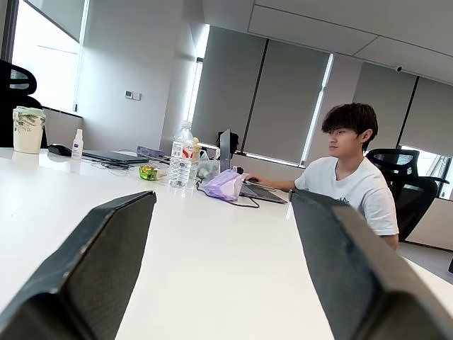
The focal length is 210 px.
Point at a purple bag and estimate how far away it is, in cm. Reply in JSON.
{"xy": [224, 188], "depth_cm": 66.4}
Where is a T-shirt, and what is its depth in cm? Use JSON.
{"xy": [364, 189], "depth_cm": 92.5}
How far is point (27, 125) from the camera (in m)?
0.697
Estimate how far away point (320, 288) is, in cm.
7.6
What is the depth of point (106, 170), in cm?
74.5
